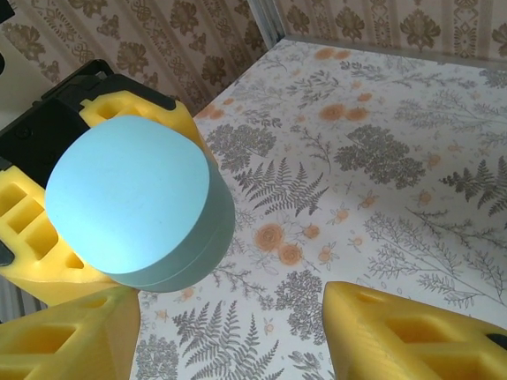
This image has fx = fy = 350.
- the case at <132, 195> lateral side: left
